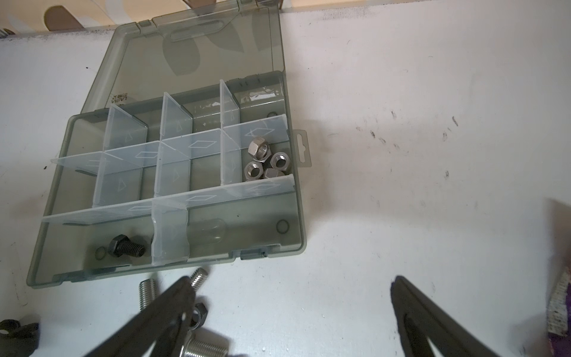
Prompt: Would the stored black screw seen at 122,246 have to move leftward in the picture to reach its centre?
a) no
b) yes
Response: a

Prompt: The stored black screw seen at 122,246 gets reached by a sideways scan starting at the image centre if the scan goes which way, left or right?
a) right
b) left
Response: b

